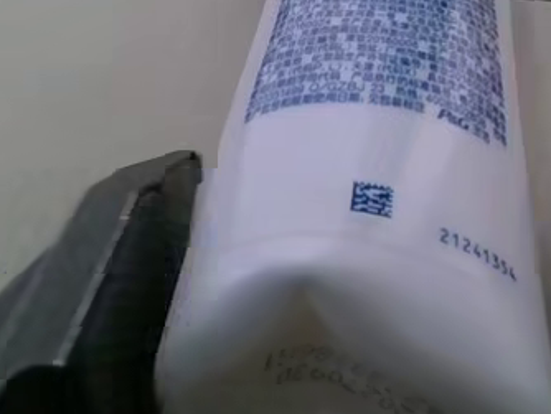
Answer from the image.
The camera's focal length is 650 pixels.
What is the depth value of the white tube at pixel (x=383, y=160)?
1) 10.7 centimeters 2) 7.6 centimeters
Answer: 2)
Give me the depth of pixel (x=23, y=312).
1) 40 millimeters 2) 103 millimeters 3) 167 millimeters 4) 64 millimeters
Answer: 4)
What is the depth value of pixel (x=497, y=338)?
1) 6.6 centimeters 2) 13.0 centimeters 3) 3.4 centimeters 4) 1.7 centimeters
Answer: 1)
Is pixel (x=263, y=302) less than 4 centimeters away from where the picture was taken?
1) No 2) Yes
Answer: 1)
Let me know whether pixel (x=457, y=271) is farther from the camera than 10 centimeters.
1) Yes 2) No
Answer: 2)
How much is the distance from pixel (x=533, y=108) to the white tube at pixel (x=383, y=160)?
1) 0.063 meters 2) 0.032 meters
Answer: 1)
